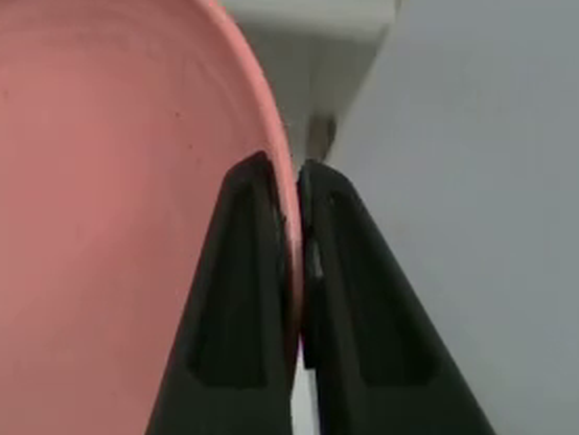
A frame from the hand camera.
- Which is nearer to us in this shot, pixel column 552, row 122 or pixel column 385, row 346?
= pixel column 385, row 346
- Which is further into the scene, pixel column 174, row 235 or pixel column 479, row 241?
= pixel column 479, row 241
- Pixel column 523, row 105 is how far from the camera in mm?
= 285
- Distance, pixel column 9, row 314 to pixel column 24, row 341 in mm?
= 8
